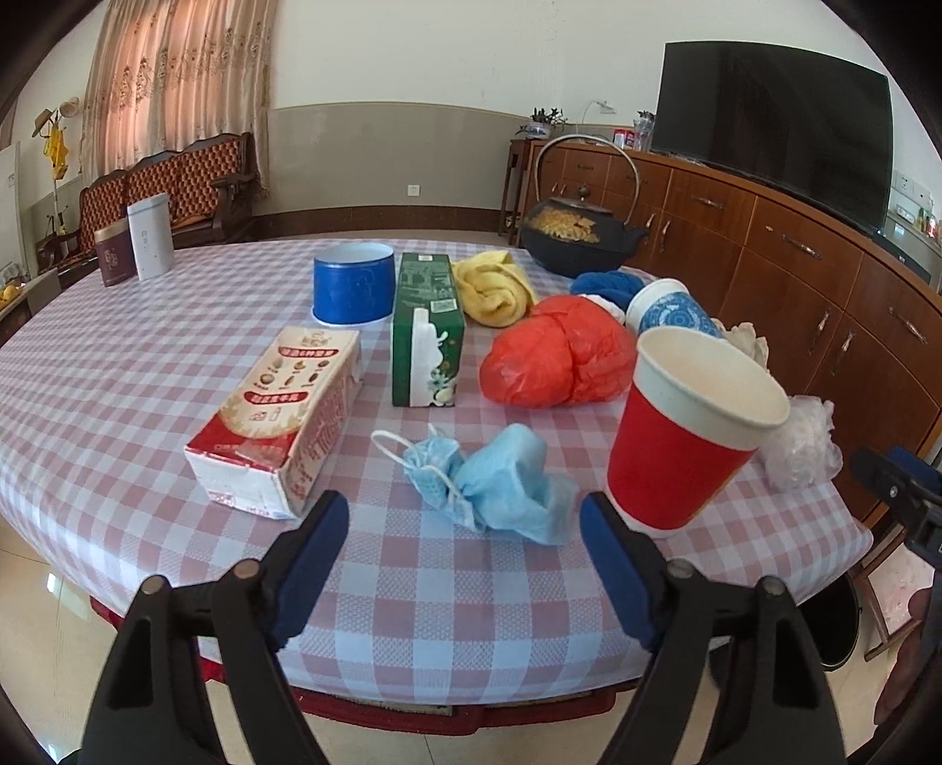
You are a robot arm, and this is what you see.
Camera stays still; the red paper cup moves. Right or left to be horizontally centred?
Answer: left
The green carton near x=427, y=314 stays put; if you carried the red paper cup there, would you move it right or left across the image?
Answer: left
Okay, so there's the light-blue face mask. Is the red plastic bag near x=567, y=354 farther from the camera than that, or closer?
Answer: farther
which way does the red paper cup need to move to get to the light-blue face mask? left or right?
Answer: left
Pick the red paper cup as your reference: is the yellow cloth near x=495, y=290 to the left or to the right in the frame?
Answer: left
